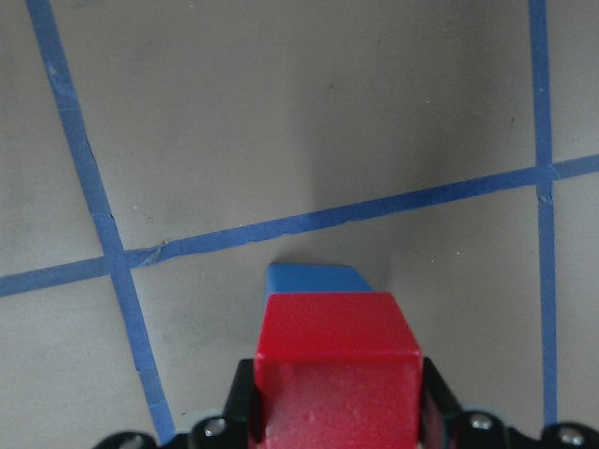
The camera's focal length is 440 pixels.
The blue block at (285, 278) lies at roughly 21 cm from the camera.
With the gripper as reference, the blue block at (285, 278) sits to the left.
The red block at (338, 364) lies roughly 3 cm from the fingertips.
Aiming the end effector at the blue block at (285, 278) requires, in the camera image, a move up.
